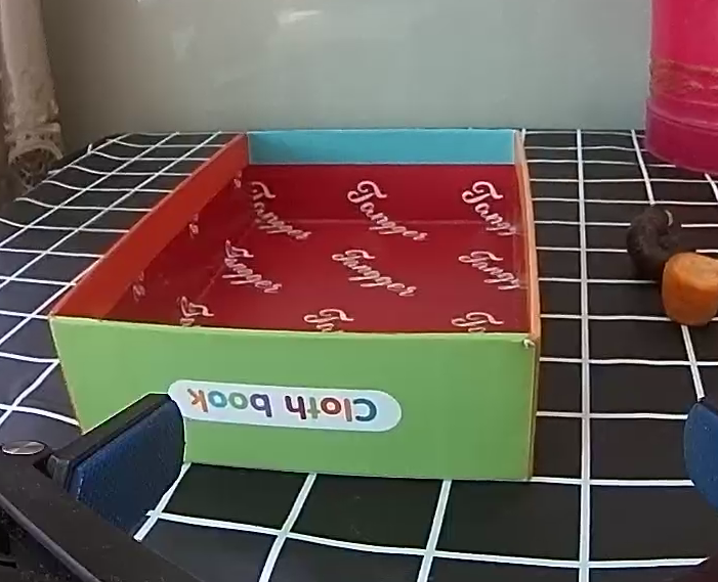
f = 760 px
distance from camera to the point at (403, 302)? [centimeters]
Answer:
The camera is 36.1 cm from the point at (403, 302).
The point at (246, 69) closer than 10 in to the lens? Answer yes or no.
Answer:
no
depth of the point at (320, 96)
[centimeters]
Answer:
68.9 cm from the camera.
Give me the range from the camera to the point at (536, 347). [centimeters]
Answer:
The point at (536, 347) sits about 21.5 cm away.
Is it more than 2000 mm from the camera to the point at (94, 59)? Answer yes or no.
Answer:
no
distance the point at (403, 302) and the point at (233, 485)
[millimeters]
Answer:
Around 139 mm, point to point.
